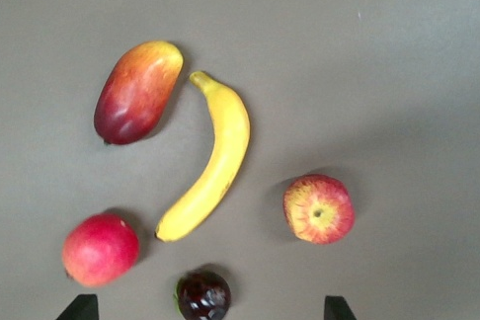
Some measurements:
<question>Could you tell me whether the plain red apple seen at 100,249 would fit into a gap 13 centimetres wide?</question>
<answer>yes</answer>
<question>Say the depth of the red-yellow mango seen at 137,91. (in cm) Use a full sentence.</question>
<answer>The red-yellow mango seen at 137,91 is at a depth of 37.7 centimetres.</answer>
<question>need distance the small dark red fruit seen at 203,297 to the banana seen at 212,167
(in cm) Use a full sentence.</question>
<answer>The small dark red fruit seen at 203,297 and the banana seen at 212,167 sit about 14.0 centimetres from each other.</answer>
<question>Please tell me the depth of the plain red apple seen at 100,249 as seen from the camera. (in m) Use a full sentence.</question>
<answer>The plain red apple seen at 100,249 has a depth from the camera of 0.398 metres.</answer>
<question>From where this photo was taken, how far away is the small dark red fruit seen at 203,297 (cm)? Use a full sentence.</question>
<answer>The depth of the small dark red fruit seen at 203,297 is 41.0 centimetres.</answer>
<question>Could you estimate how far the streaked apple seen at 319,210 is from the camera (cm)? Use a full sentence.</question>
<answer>The range from the camera to the streaked apple seen at 319,210 is 37.5 centimetres.</answer>
